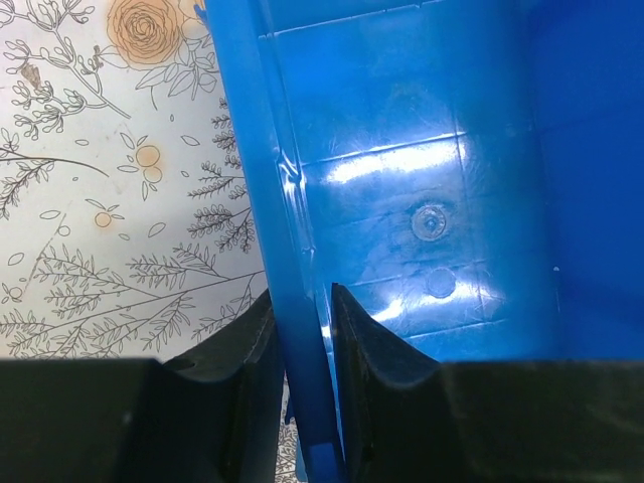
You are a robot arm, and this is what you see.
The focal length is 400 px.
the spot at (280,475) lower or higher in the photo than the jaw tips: Lower.
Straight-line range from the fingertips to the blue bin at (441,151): 112mm.
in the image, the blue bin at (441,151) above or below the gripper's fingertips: Above.
